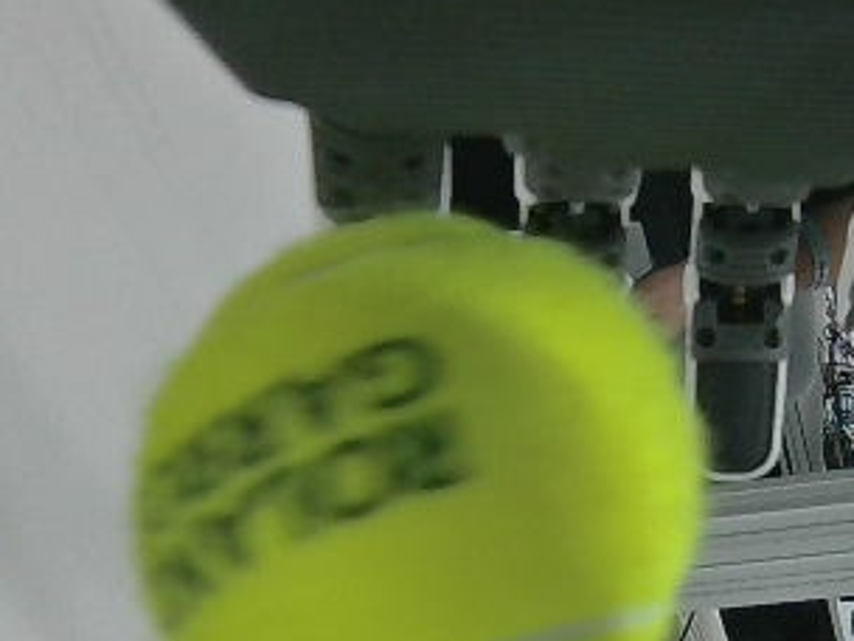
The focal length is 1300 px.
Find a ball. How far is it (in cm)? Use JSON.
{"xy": [422, 468], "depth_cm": 9.6}
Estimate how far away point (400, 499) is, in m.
0.096
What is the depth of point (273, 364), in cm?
10.0
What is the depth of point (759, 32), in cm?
8.5
